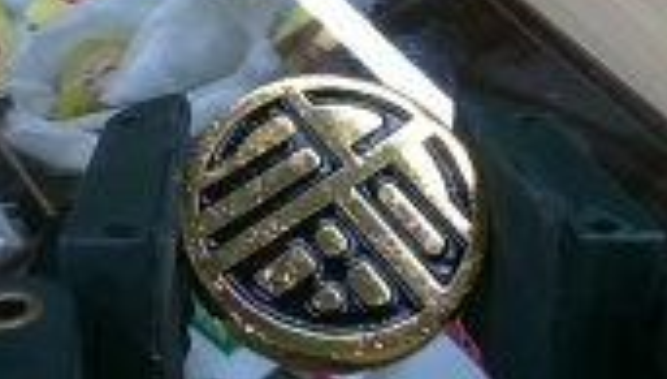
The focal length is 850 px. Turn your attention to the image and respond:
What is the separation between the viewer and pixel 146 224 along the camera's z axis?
7.3cm

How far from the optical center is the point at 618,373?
3.06 inches

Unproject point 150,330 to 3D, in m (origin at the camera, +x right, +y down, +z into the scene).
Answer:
(-0.016, 0.012, 0.072)

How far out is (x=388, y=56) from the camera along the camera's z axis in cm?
23.7

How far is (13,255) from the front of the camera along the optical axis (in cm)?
18.2

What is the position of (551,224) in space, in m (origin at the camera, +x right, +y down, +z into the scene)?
(0.019, 0.003, 0.076)

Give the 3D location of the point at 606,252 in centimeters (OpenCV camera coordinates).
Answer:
(2.2, 0.5, 7.4)

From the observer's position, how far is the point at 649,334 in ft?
0.25

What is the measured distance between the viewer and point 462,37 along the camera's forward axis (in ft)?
0.79

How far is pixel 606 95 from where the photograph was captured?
8.48 inches

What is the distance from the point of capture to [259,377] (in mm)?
179

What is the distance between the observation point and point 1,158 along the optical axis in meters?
0.20
